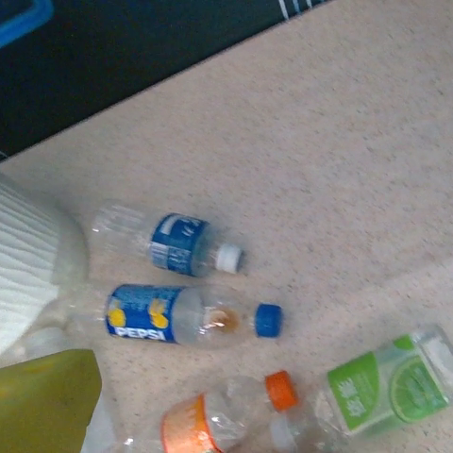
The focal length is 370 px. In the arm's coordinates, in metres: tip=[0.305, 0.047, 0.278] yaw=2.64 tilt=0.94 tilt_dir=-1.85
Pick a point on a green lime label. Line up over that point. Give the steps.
Green lime label: pixel (354, 381)
Spot straight below the gripper: (361, 392)
Gap right in the image ≈ -0.004 m
Gap up in the image ≈ 0.007 m
Image right, in the arm's axes = (cos(yaw), sin(yaw)) = (cos(2.64), sin(2.64)) = (-0.877, 0.481)
Image up, in the arm's axes = (-sin(yaw), cos(yaw)) = (-0.481, -0.877)
Move = gap right × image right + gap up × image up = -0.004 × (-0.877, 0.481) + 0.007 × (-0.481, -0.877) = (0.000, -0.008) m
New position = tip + move = (0.305, 0.047) + (0.000, -0.008) = (0.305, 0.039) m
Distance to move = √(0.000² + (-0.008)²) = 0.008 m
Lined up already (within 0.02 m)? 0.008 < 0.02, so yes
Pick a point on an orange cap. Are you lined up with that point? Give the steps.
Orange cap: pixel (278, 384)
Spot straight below the gripper: (361, 392)
Gap right in the image ≈ -0.069 m
Gap up in the image ≈ 0.007 m
Image right, in the arm's axes = (cos(yaw), sin(yaw)) = (cos(2.64), sin(2.64)) = (-0.877, 0.481)
Image up, in the arm's axes = (-sin(yaw), cos(yaw)) = (-0.481, -0.877)
Move = gap right × image right + gap up × image up = -0.069 × (-0.877, 0.481) + 0.007 × (-0.481, -0.877) = (0.057, -0.039) m
New position = tip + move = (0.305, 0.047) + (0.057, -0.039) = (0.362, 0.008) m
Distance to move = √(0.057² + (-0.039)²) = 0.069 m
Lined up (within 0.02 m)? 0.069 ≥ 0.02, so no
